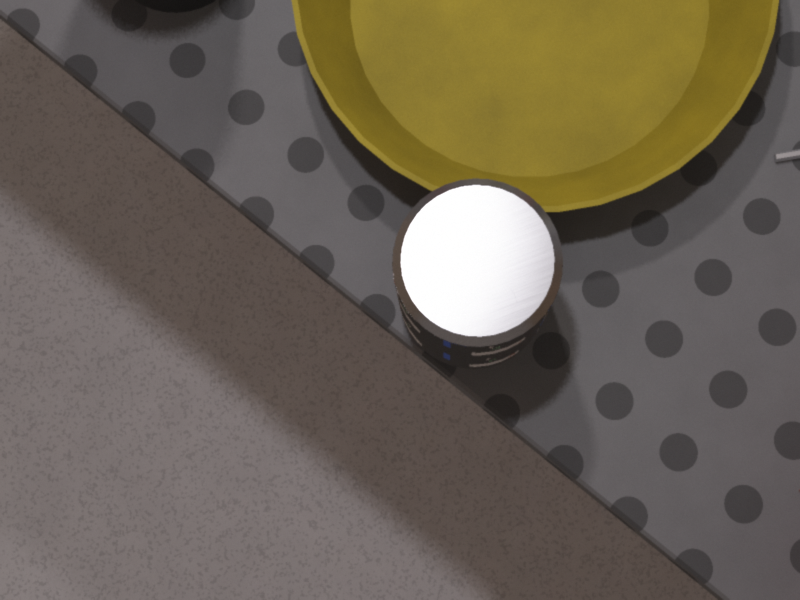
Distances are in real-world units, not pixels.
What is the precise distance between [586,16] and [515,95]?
0.056m

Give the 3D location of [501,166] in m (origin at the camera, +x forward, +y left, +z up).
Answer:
(0.728, -0.052, 0.068)

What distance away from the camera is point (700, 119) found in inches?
27.64

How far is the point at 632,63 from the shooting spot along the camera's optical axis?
2.408ft

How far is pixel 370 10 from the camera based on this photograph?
0.742 meters

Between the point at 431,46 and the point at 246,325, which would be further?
the point at 246,325

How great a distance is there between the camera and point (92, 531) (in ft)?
5.047

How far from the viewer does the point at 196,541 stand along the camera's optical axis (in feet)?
5.031

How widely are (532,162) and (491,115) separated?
32 mm

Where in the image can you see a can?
(476, 271)

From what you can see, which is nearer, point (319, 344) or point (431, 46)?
point (431, 46)

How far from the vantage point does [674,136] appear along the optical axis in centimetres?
70.8

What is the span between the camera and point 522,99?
0.733m

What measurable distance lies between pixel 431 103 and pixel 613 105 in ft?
0.306

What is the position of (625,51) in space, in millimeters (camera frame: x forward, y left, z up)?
(735, -116, 128)

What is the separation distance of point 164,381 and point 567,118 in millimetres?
914

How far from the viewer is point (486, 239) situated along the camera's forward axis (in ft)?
2.020
